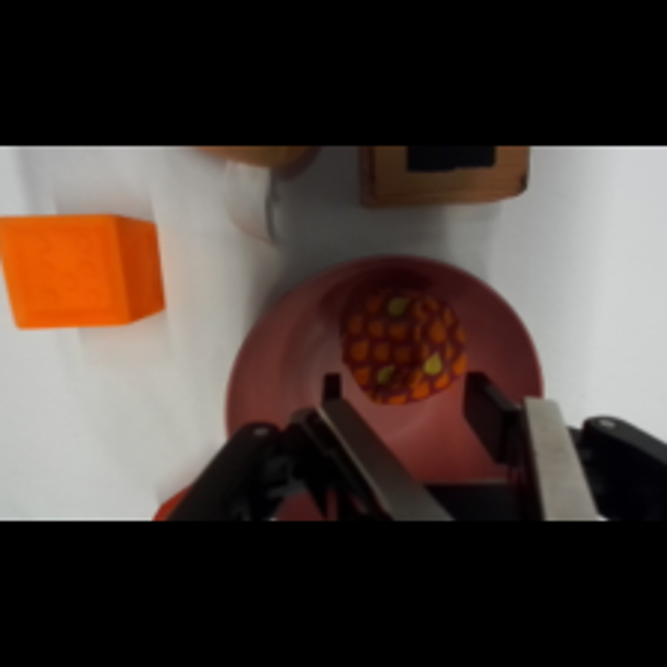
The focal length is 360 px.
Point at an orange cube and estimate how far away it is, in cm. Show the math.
Location: (58, 269)
Edge pixels: (81, 215), (81, 326)
Apparent span = 326 - 215 = 111 px
True span ~ 5.4 cm
Depth = focal length * true span / apparent span = 360 * 5.4 / 111 = 17.5 cm
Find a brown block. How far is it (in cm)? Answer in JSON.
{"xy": [385, 177], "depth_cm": 18.0}
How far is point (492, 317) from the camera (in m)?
0.193
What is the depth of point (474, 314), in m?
0.202
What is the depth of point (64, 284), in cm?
17.9
